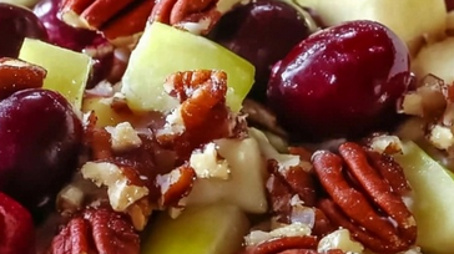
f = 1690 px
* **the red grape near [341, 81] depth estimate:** 29.3 centimeters.
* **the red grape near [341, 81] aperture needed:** 1.9 centimeters.
